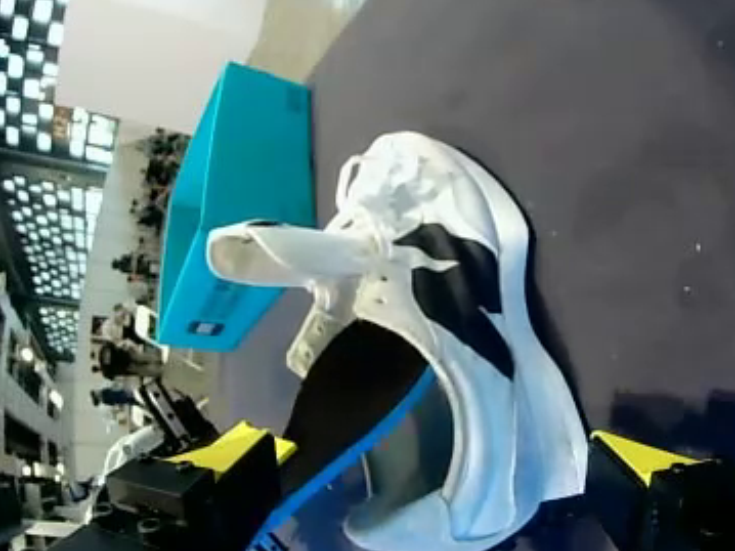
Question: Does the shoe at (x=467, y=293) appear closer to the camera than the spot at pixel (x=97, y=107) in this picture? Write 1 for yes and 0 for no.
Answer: 1

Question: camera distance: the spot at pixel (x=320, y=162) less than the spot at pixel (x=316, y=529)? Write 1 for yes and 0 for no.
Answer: 0

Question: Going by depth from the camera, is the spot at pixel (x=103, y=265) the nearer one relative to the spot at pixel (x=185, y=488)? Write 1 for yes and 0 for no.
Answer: 0

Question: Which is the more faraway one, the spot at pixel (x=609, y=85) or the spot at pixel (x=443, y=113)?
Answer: The spot at pixel (x=443, y=113).

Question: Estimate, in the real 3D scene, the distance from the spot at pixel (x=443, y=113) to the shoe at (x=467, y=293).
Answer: Approx. 0.191 m.

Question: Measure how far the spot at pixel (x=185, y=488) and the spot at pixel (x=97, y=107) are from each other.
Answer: Approx. 6.590 m.

